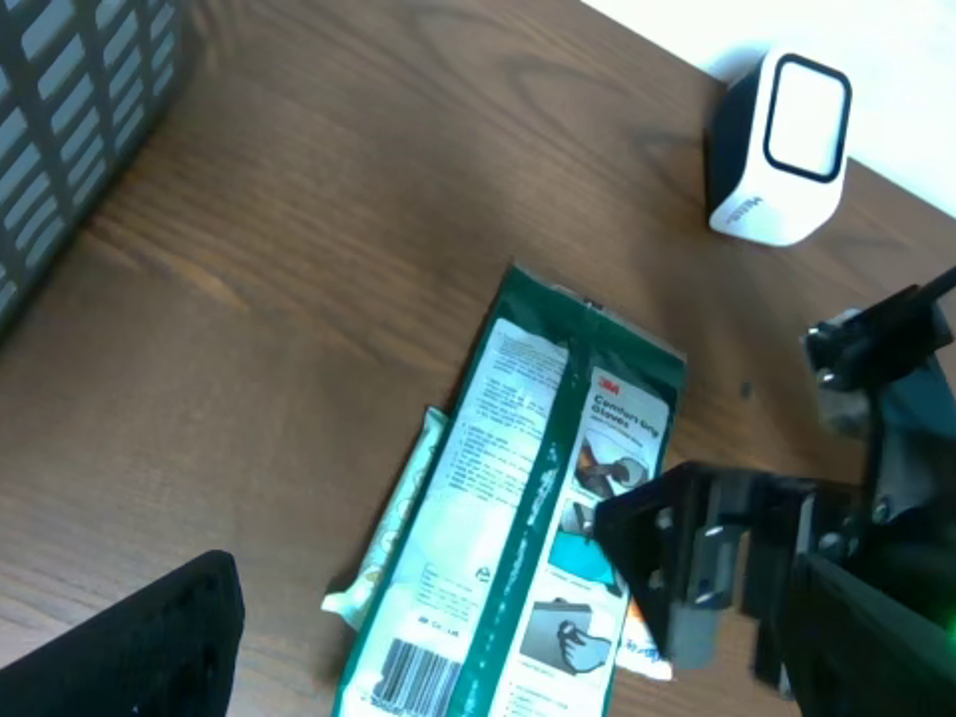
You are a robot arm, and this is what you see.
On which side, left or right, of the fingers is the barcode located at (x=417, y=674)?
left
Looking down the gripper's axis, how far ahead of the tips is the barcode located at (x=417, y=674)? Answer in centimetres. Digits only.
14.0
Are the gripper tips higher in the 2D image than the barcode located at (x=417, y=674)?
yes
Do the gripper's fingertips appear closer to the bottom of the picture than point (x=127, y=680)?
no
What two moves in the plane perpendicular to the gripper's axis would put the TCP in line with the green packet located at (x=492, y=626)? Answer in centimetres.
left by 0.6, then down by 19.3
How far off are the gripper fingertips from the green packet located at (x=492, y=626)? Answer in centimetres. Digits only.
25.3
